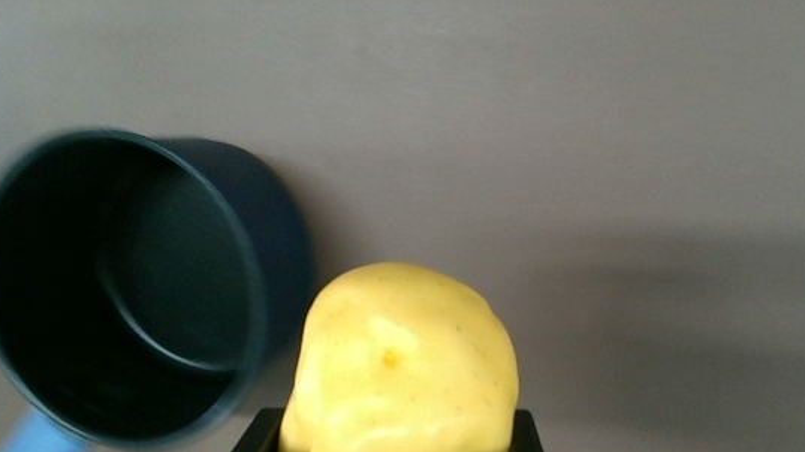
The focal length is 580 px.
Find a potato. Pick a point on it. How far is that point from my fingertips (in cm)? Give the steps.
Where the fingertips would meet: pixel (397, 439), depth ≈ 16.4 cm
Potato: pixel (397, 431), depth ≈ 12.5 cm
Ahead = object depth - fingertip depth = 12.5 - 16.4 = -3.9 cm
Right of the fingertips ≈ 0.2 cm
Down from the fingertips ≈ -1.6 cm
Distance = √(ahead² + right² + down²) = √((-3.9)² + 0.2² + (-1.6)²) = 4.2 cm
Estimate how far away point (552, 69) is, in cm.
32.0
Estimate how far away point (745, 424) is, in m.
0.327
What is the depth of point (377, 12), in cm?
33.5
